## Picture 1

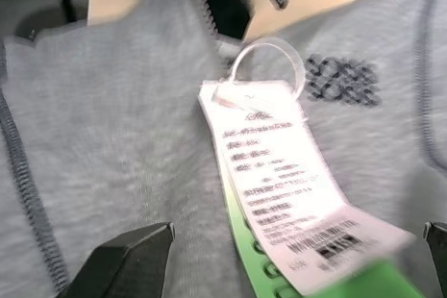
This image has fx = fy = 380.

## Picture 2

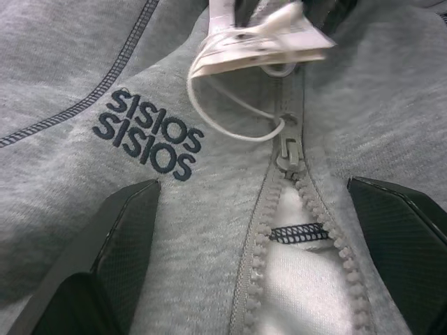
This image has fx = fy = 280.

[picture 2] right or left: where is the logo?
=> Left
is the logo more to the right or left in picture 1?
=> Right
